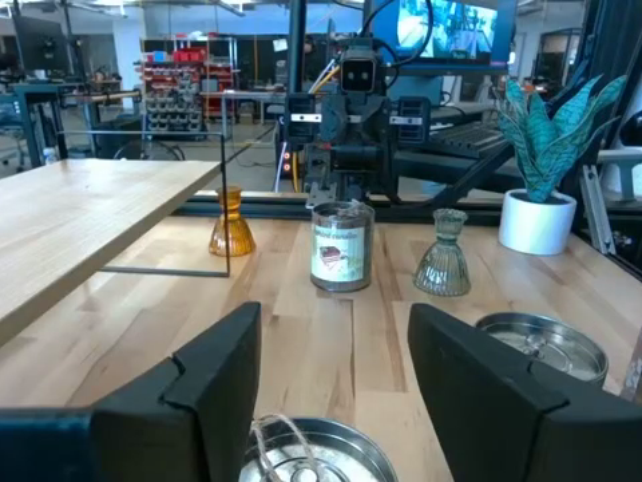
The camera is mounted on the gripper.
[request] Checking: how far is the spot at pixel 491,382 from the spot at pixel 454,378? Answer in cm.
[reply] 1.3cm
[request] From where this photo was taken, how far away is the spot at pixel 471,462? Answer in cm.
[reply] 7.8cm
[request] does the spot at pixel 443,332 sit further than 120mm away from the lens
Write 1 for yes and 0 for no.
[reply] 0
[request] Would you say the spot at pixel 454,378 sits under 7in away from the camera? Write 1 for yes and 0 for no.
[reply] 1
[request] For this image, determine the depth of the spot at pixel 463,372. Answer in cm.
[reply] 8.1cm
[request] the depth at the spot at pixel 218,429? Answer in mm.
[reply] 68mm
